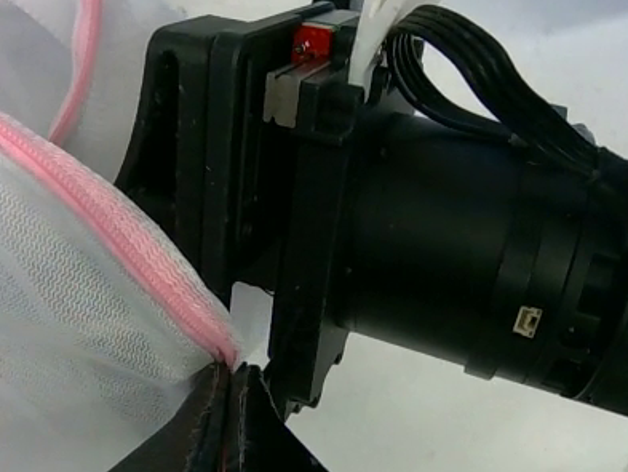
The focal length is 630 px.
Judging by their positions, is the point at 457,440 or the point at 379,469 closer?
the point at 379,469

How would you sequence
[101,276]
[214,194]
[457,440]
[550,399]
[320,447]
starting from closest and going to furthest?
1. [214,194]
2. [101,276]
3. [320,447]
4. [457,440]
5. [550,399]

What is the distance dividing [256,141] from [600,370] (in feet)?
0.274

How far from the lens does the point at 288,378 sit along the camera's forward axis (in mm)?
146

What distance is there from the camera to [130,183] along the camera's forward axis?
13.1cm

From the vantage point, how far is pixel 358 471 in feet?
0.993

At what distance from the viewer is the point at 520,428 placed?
0.356 m

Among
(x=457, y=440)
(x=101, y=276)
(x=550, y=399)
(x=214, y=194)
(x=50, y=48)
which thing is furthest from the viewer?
(x=550, y=399)

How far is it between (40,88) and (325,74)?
0.504ft

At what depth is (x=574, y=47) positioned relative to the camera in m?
0.361

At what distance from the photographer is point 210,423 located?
0.102 m

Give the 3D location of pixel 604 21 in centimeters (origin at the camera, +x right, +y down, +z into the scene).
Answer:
(16.5, -12.2, 37.1)

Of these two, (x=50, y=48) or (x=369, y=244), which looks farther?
(x=50, y=48)

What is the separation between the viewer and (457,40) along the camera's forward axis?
13.0 centimetres

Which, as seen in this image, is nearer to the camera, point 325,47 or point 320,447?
point 325,47

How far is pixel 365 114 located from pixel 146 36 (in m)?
0.150

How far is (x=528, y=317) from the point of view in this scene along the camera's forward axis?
5.12 inches

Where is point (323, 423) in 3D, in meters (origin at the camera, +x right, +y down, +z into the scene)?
(0.004, 0.089, 0.291)

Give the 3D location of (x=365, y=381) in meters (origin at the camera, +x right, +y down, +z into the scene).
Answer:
(0.025, 0.071, 0.302)

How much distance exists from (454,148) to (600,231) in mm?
34

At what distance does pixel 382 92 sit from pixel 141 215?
0.059 meters

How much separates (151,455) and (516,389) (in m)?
0.304

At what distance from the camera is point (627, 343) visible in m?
0.124
